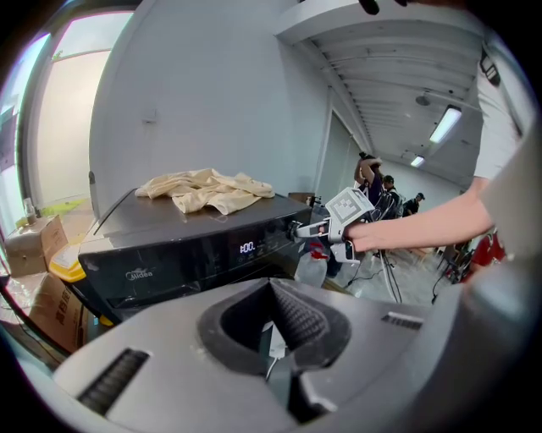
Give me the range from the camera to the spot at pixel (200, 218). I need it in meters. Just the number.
0.242
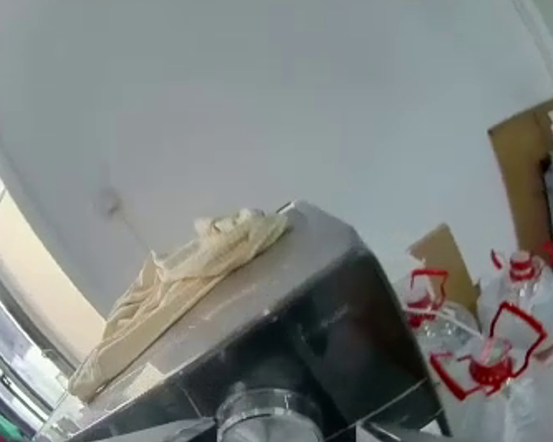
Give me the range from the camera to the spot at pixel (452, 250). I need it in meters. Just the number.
0.816
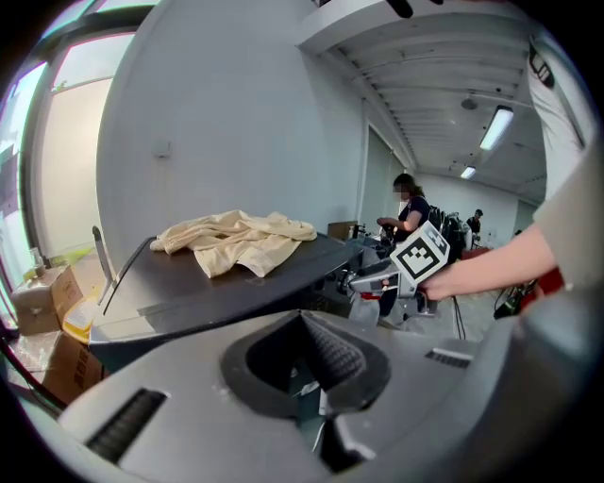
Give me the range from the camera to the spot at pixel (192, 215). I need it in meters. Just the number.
0.658
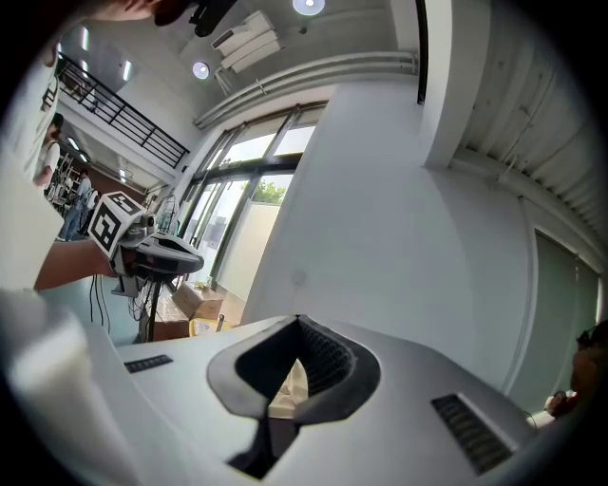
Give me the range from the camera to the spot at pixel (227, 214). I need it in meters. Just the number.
2.026
